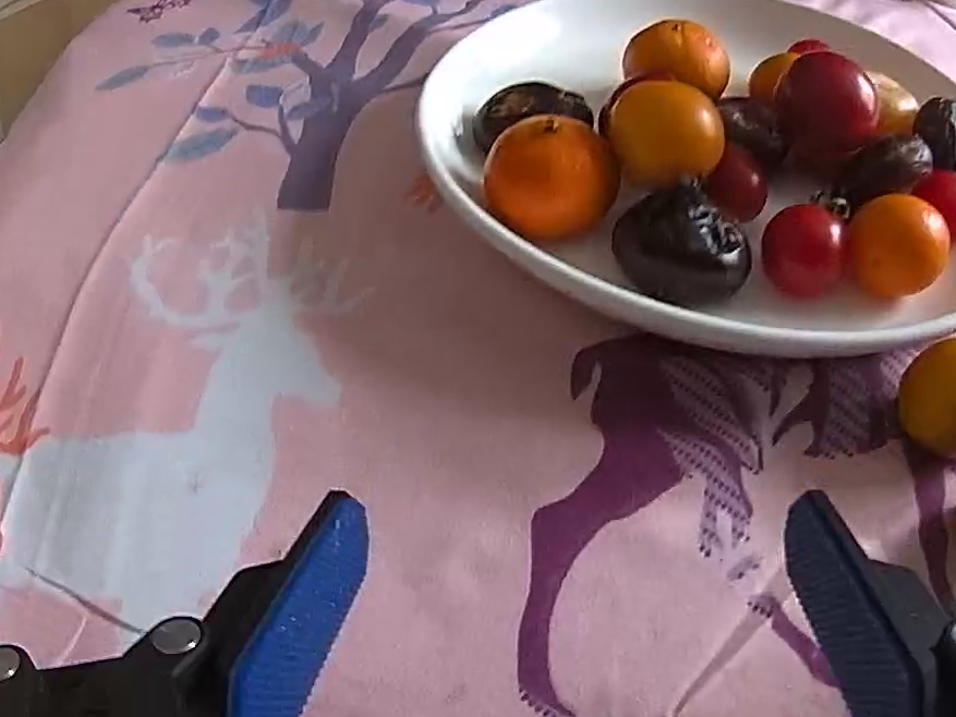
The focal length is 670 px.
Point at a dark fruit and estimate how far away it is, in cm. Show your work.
Pixel: (678, 250)
Opposite edges: (636, 204), (727, 297)
Size in pixels = sqrt((727 - 636)^2 + (297 - 204)^2) = 130 px
Real size ≈ 4.0 cm
Distance from the camera = focal length * real size / size in pixels = 670 * 4.0 / 130 = 20.6 cm
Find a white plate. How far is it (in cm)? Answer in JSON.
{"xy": [569, 38], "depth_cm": 31.3}
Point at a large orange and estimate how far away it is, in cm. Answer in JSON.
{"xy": [666, 126], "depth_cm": 20.4}
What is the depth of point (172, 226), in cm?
24.6
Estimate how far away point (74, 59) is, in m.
0.37
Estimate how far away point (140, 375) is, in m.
0.20
